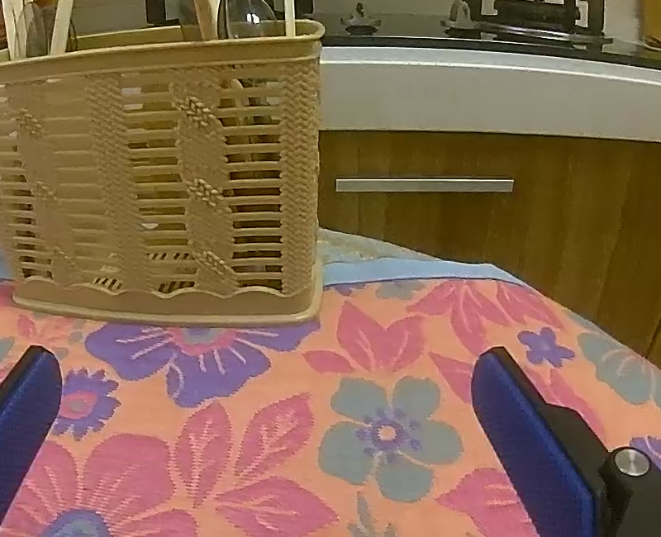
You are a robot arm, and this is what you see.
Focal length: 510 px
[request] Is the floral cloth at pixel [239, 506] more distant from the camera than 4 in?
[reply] yep
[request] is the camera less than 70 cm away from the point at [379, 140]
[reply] yep
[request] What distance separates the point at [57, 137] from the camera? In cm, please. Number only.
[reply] 20.7
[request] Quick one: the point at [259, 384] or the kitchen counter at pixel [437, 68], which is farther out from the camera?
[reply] kitchen counter at pixel [437, 68]
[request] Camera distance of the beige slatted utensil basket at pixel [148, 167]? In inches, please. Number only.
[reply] 8.5
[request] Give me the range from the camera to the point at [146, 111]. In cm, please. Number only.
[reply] 20.2
